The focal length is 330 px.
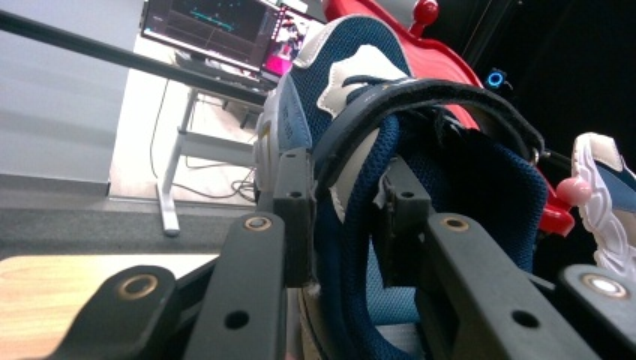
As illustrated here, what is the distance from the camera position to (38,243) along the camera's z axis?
1.202 m

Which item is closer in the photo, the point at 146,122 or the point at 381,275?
the point at 381,275

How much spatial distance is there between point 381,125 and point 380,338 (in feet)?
0.216

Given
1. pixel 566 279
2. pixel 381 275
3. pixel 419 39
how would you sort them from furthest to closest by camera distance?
pixel 419 39 > pixel 381 275 > pixel 566 279

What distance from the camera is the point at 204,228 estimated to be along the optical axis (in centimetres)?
169.9

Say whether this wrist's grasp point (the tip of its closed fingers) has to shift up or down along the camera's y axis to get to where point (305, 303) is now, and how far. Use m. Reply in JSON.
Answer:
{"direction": "down", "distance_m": 0.042}

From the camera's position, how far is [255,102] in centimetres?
112.0

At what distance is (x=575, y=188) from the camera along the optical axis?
0.361 m

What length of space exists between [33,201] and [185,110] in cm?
74.1

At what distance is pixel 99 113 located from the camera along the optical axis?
1.395m

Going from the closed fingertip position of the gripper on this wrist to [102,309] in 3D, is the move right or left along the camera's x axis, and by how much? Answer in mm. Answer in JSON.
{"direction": "left", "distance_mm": 40}

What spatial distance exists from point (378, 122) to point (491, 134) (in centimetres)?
5.6

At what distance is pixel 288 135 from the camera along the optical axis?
14.6 cm

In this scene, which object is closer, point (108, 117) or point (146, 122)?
point (108, 117)

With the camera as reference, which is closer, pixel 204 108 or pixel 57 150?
pixel 57 150

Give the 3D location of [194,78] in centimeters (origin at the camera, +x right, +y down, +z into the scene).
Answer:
(-37.8, -31.1, 99.3)

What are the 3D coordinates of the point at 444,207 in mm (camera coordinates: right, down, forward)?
(57, 12, 147)

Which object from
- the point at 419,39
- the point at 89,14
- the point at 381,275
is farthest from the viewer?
the point at 89,14

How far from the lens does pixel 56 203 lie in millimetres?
1413

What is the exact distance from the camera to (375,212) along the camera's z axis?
0.315 ft

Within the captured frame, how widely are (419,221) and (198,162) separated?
7.940ft

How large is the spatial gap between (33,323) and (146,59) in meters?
0.774

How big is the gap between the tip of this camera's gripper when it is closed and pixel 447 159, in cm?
6.7

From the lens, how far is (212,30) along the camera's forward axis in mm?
1515

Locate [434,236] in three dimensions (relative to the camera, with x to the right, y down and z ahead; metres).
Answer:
(0.026, 0.013, 0.074)

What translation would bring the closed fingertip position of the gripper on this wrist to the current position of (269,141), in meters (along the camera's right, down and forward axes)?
(-0.029, -0.015, 0.055)

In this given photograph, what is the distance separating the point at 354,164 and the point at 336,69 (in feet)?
0.284
